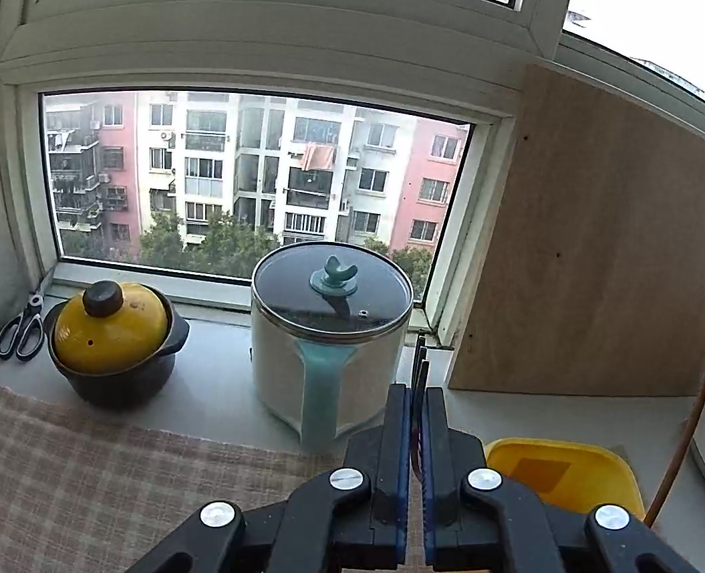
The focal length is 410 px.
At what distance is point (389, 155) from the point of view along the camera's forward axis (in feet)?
1.677

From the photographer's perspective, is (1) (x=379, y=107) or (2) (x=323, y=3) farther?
(1) (x=379, y=107)

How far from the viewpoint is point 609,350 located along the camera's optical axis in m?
0.497

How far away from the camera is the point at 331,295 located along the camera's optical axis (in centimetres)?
40.6

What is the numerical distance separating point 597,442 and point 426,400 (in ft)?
1.630

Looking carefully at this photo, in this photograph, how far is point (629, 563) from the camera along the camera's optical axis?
4.5 cm

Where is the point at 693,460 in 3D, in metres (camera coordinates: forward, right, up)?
(0.419, 0.502, -0.267)

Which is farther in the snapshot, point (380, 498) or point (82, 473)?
point (82, 473)

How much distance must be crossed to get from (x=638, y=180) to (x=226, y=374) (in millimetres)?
561

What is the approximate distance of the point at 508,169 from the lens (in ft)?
1.324

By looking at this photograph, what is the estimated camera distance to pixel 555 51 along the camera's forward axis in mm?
366

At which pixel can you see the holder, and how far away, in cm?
[565, 463], 29.5 cm

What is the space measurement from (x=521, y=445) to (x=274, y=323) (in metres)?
0.238

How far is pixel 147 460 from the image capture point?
36.9 cm

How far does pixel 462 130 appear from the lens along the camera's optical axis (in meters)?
0.482

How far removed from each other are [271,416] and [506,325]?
0.303m

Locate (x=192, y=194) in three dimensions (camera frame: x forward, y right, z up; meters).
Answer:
(0.543, -0.230, 0.129)

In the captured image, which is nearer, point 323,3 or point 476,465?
point 476,465
